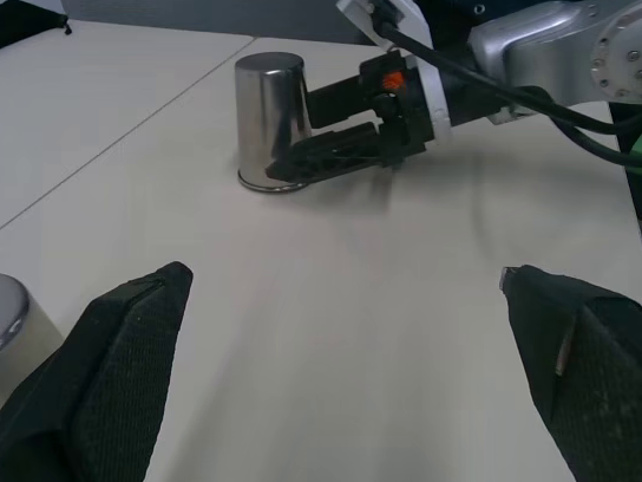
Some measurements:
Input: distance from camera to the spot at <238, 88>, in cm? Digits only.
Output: 30.5
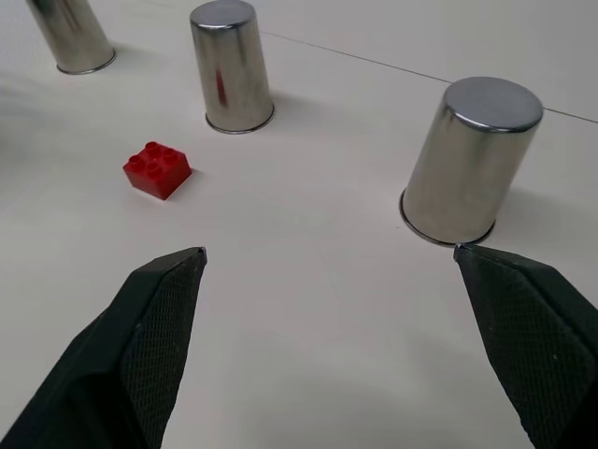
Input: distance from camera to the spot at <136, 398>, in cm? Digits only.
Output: 6.0
